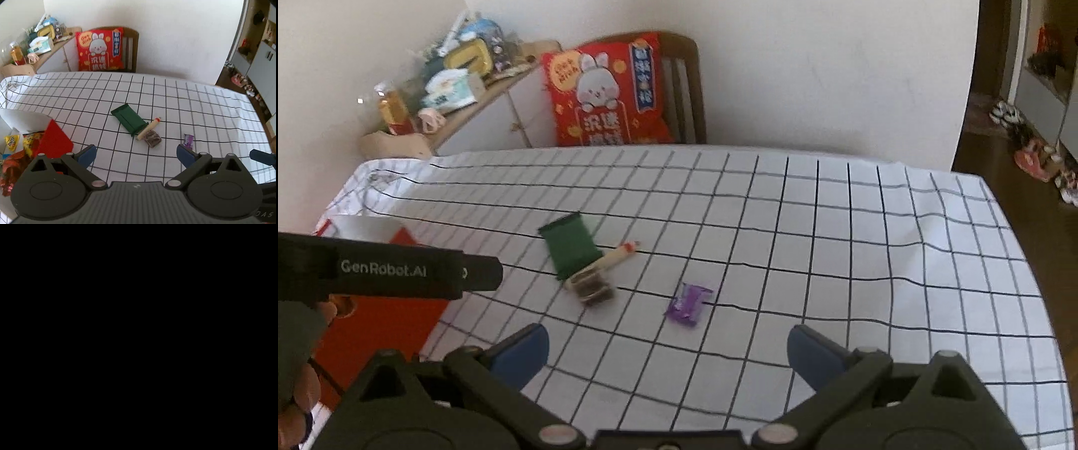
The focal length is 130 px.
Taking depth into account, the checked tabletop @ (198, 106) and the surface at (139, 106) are 179 mm apart.
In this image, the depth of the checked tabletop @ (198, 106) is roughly 359 mm.
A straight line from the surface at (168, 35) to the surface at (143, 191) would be 1036 mm long.
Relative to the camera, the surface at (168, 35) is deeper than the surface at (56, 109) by 489 mm.
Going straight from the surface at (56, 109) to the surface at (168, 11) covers 922 mm.
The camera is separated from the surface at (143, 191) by 53 mm.
